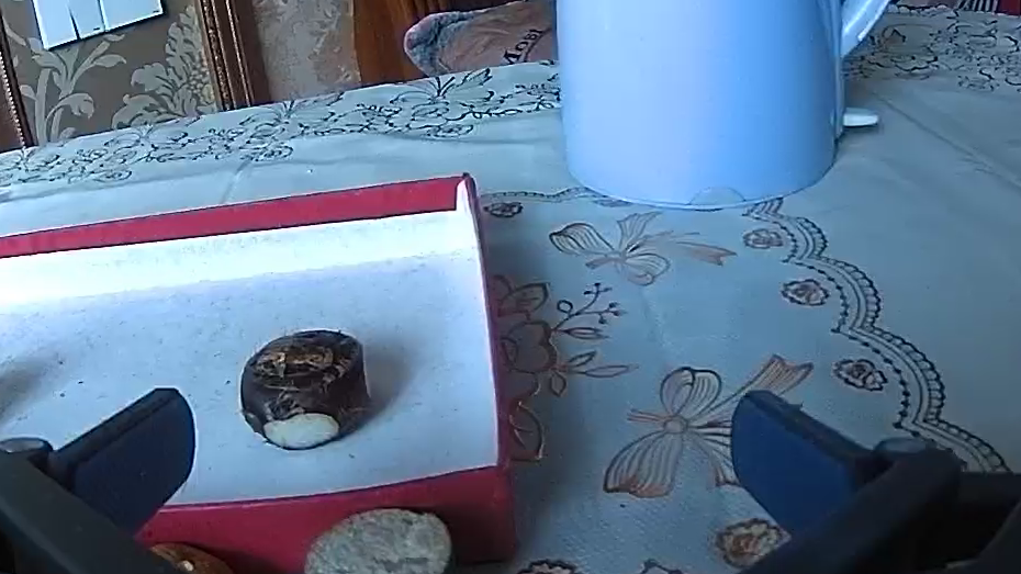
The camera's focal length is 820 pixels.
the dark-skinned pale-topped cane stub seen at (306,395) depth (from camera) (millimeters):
244
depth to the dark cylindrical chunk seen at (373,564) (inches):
6.6
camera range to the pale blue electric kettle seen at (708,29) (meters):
0.362
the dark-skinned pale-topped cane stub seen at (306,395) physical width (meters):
0.040
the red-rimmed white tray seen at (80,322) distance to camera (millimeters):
346
